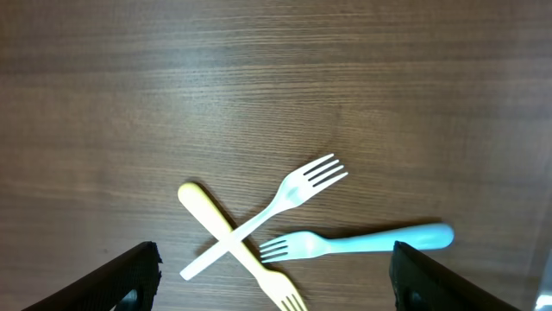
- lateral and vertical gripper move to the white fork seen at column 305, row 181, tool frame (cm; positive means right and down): (+2.4, +4.9)
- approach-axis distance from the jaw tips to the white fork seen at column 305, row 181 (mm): 129
